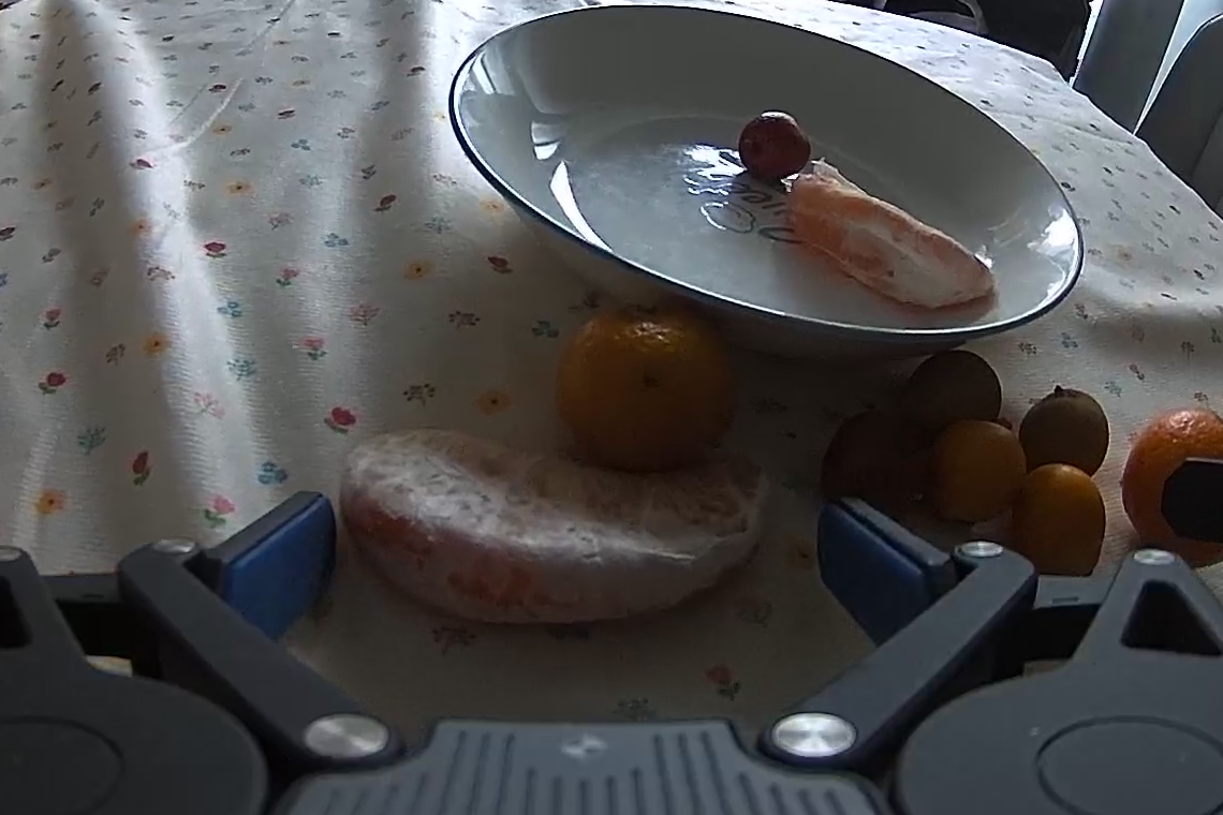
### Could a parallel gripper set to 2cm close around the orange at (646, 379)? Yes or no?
no

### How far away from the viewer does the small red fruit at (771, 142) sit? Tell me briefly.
It's roughly 26.2cm from the lens.

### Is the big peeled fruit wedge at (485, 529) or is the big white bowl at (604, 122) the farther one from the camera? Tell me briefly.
The big white bowl is the more distant one.

